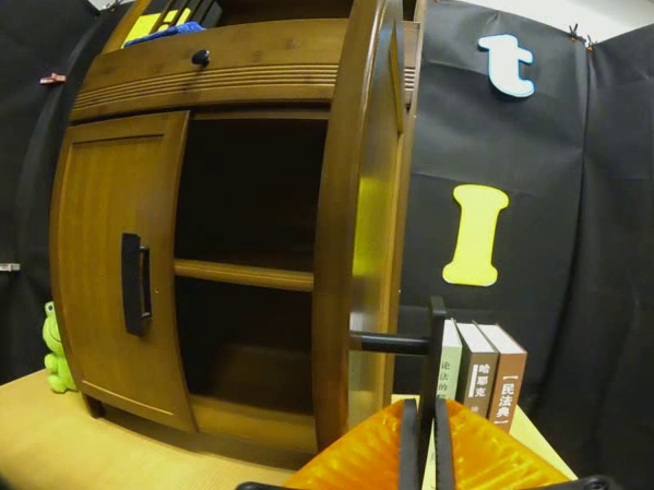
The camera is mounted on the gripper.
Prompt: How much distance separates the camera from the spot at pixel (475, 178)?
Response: Looks like 0.903 metres.

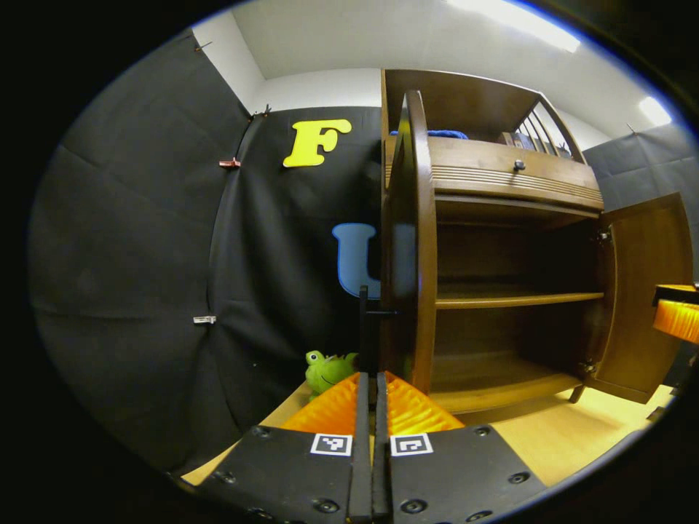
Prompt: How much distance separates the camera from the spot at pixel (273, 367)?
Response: Looks like 0.854 metres.

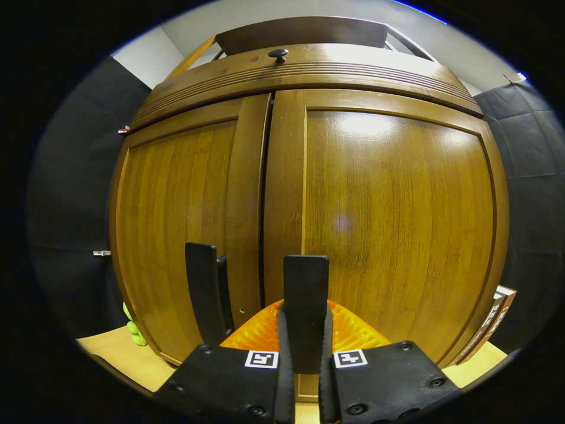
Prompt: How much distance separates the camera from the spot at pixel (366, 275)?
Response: Looks like 0.140 metres.

